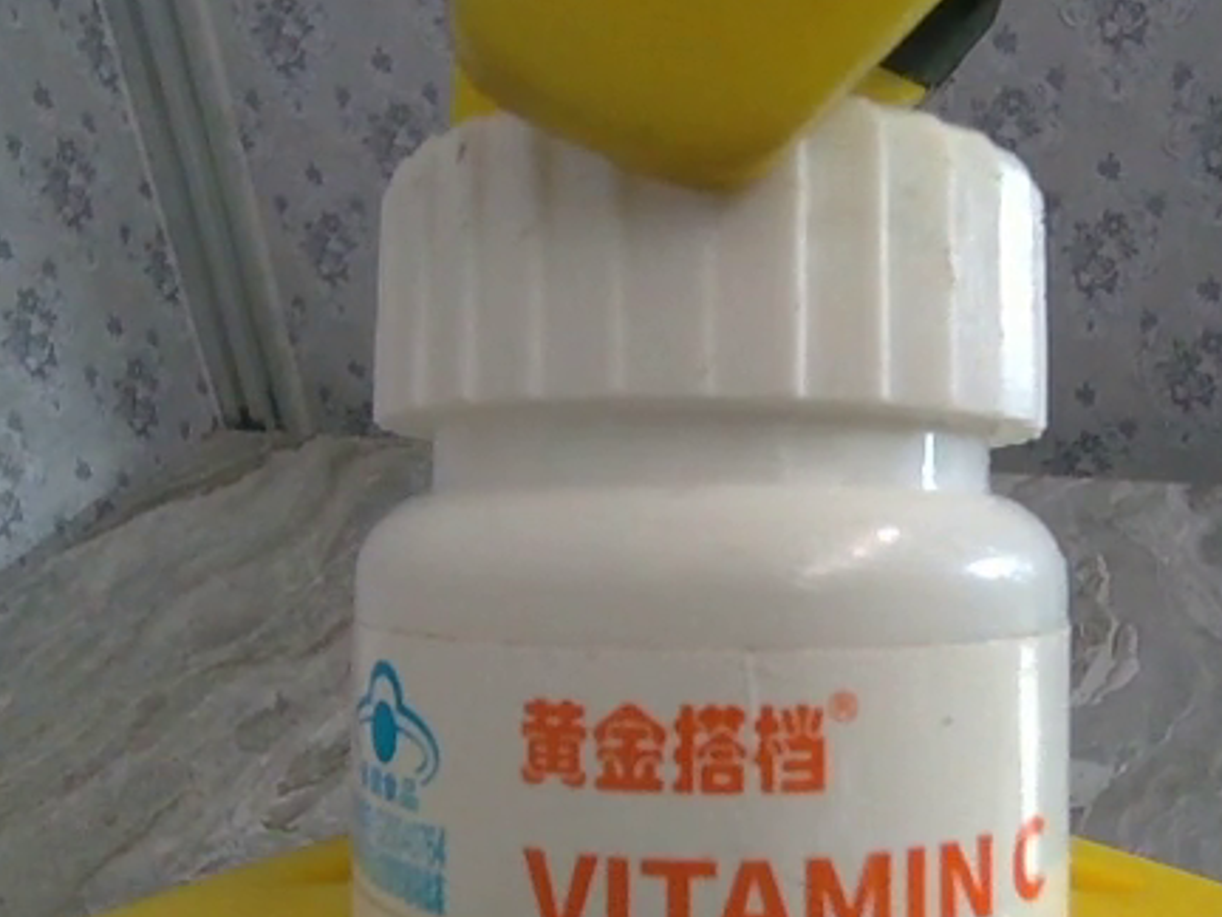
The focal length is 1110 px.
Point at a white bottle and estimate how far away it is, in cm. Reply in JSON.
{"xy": [711, 624], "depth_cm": 5.0}
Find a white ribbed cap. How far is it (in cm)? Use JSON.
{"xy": [866, 281], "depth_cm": 5.4}
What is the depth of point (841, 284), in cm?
5.3
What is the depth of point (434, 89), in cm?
64.0
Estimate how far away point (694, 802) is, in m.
0.050
